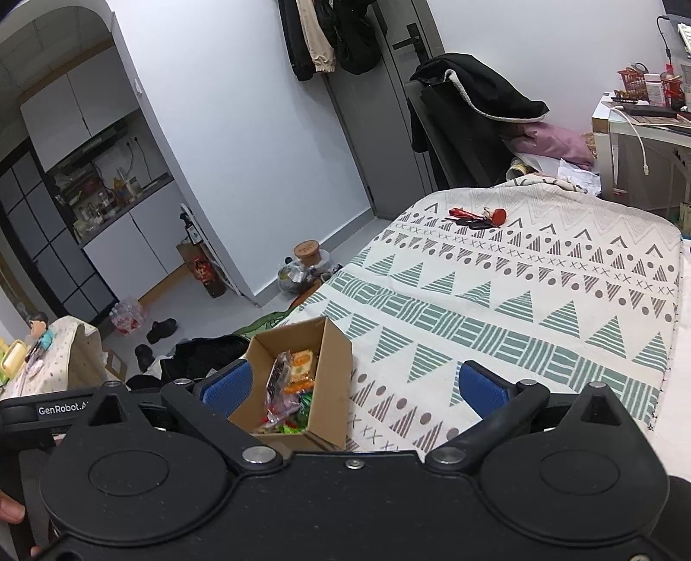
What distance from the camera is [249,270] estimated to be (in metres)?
1.543

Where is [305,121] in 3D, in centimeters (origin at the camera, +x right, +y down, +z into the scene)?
(-25.2, -84.7, 152.1)

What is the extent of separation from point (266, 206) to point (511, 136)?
44.99 inches

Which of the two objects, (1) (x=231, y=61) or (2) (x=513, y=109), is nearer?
(2) (x=513, y=109)

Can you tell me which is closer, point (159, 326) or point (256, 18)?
point (256, 18)

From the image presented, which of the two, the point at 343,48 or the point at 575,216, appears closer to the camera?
the point at 575,216

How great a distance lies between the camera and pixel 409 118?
1.329 meters

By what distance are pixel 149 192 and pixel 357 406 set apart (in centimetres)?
247.1

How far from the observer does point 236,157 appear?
4.420ft

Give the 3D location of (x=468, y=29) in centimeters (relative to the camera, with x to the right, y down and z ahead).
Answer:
(41.3, -91.7, 83.7)

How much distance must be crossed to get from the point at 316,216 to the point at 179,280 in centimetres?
136.2

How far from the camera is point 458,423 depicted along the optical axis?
1.175 ft

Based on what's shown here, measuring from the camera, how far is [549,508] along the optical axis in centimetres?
3.6

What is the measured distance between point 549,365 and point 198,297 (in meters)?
2.043

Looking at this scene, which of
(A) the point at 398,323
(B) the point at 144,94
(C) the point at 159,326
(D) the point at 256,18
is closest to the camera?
(A) the point at 398,323

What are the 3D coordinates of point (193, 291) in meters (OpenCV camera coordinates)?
(-1.126, 0.048, 2.059)

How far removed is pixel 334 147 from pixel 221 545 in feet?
5.987

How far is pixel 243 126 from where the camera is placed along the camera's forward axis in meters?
1.320

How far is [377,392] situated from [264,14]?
5.685 ft

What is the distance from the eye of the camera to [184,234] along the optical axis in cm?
230.6

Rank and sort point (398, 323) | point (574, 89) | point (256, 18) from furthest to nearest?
point (256, 18) > point (574, 89) > point (398, 323)

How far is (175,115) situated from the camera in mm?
1102

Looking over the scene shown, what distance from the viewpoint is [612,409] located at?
6.2 centimetres
